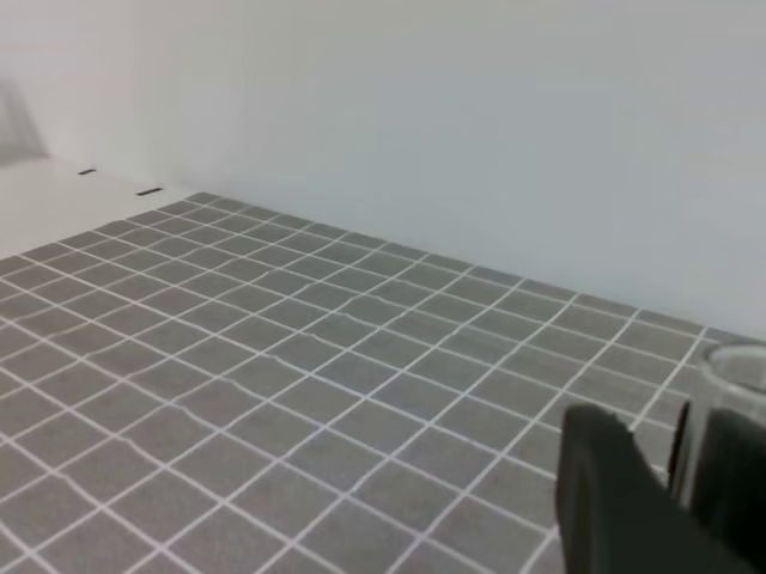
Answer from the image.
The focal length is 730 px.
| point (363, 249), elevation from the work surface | 0.0 cm |
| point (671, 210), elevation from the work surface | 7.8 cm |
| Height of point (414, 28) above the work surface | 19.0 cm |
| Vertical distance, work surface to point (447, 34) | 18.7 cm |
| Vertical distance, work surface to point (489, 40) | 18.4 cm |
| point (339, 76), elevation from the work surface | 14.7 cm |
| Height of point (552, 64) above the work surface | 17.0 cm |
